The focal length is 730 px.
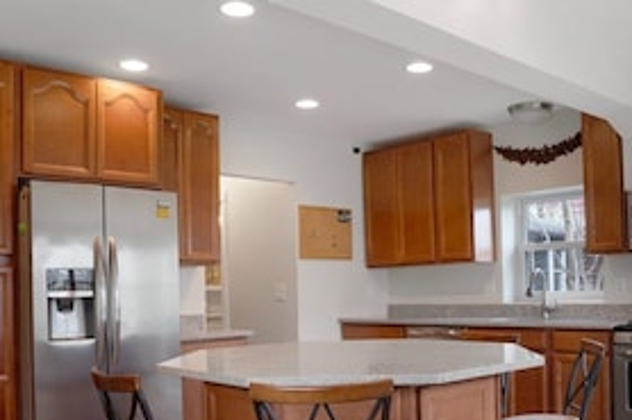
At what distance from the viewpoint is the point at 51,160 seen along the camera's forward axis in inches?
157

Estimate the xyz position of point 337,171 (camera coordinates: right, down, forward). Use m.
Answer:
(0.19, -0.30, 6.06)

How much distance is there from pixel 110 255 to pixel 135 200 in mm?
350

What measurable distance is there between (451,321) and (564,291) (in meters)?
0.88

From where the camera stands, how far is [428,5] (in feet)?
9.40

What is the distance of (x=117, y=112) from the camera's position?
4.23 meters

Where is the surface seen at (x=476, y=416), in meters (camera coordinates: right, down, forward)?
(0.58, 0.75, 2.55)

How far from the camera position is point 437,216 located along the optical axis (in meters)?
5.63

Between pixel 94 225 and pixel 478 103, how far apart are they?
261 cm

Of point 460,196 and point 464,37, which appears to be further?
point 460,196

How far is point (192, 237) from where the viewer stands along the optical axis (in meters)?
4.75

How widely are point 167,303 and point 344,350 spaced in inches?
60.1

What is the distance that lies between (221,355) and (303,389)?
41.0 inches

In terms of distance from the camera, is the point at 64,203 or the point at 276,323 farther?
the point at 276,323

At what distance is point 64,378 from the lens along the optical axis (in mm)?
3769

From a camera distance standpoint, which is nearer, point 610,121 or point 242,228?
point 610,121

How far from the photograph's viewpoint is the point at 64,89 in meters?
4.07

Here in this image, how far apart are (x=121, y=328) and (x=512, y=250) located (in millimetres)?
3095

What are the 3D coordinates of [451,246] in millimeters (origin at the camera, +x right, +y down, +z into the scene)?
(1040, 284, 5512)

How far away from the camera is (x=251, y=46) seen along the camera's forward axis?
3874mm

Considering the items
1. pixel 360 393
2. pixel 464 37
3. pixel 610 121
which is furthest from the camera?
pixel 610 121

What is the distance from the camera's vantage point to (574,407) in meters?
4.31

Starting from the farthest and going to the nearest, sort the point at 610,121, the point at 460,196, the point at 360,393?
the point at 460,196 > the point at 610,121 > the point at 360,393
